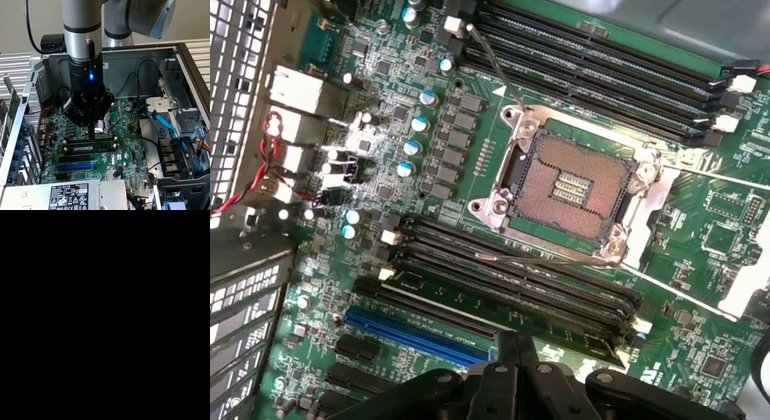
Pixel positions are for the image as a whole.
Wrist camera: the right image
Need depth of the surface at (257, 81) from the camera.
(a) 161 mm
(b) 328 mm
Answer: (a) 161 mm
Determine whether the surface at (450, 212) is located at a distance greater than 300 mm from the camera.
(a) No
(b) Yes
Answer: (a) No
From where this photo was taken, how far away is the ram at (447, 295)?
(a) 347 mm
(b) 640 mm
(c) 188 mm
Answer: (c) 188 mm
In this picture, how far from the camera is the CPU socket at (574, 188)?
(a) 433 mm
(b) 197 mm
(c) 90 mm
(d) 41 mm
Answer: (b) 197 mm
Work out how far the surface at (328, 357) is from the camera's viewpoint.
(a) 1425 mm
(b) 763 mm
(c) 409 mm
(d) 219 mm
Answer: (d) 219 mm
